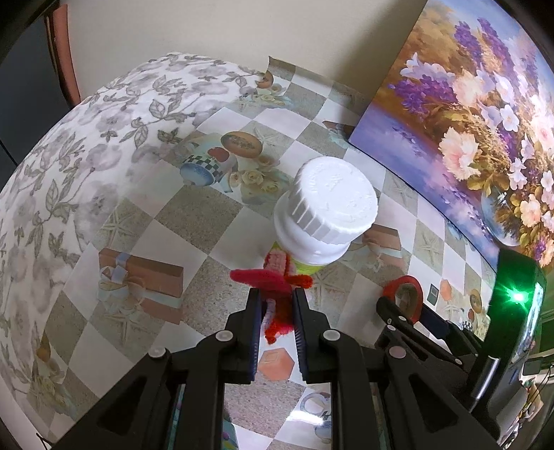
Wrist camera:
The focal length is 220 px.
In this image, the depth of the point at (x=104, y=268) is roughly 6.0 in.
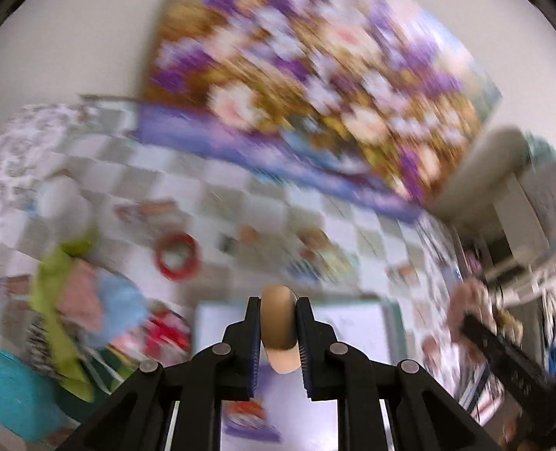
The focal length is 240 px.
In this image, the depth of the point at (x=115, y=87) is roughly 13.4 in.
